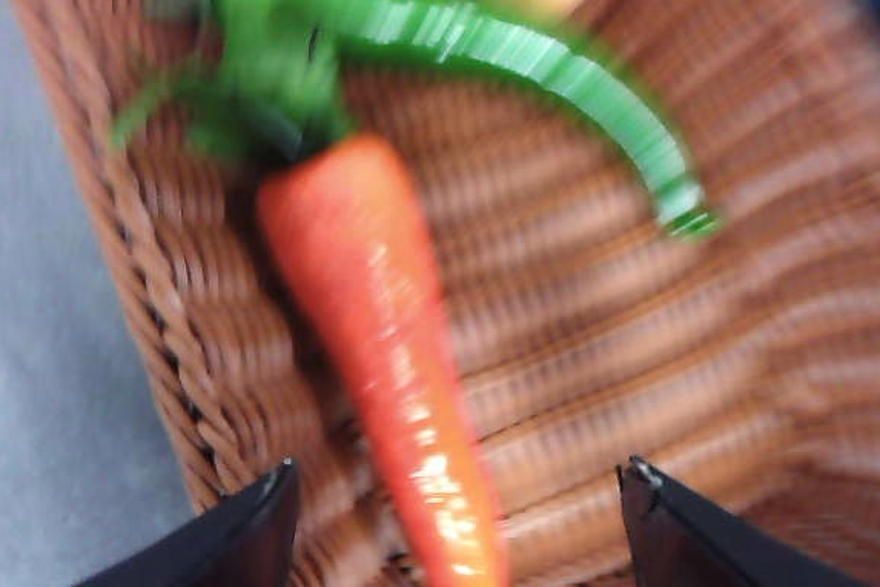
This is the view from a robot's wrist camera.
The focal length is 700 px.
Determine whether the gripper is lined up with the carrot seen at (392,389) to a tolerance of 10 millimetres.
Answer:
No.
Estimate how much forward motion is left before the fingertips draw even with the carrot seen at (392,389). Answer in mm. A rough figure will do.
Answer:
63 millimetres.
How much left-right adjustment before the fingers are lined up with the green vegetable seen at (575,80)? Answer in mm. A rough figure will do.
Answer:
Right by 34 millimetres.
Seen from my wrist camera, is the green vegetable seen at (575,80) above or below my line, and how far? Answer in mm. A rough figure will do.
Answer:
Up by 71 millimetres.
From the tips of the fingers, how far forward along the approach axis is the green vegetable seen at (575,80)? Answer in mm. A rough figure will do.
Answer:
127 millimetres.
